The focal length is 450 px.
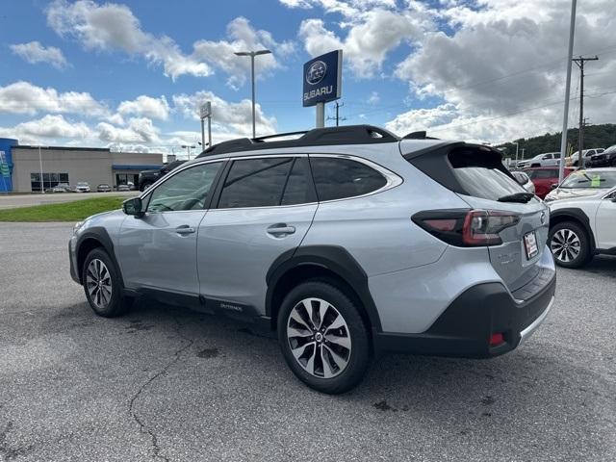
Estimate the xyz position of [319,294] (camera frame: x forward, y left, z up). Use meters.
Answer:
(3.04, -0.07, -0.43)

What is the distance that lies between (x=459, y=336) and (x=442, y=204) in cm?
77

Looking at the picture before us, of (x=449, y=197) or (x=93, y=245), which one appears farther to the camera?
(x=93, y=245)

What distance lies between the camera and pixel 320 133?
11.3 feet

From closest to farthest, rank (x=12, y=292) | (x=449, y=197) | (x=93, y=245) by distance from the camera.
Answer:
(x=449, y=197), (x=93, y=245), (x=12, y=292)

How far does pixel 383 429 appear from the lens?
2.69 metres

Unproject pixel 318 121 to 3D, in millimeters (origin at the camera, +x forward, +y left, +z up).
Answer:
(19703, -441, 4770)

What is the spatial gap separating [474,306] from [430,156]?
98 cm

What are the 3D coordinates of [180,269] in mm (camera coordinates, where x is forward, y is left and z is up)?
(3934, 1112, -331)

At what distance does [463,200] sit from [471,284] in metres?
0.50

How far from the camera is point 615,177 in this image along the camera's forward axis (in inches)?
307

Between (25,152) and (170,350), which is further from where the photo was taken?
(25,152)

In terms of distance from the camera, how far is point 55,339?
13.8 ft

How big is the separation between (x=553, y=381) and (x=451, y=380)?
29.1 inches

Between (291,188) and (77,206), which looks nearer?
(291,188)

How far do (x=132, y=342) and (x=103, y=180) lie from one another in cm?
8242

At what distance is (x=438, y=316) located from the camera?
264cm

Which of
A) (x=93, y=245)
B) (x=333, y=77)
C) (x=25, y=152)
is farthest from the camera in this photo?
(x=25, y=152)

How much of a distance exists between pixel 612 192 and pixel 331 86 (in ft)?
44.5

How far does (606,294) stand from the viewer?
19.0ft

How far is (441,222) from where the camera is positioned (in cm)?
264

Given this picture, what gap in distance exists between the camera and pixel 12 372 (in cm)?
350

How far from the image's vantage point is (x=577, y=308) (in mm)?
5121
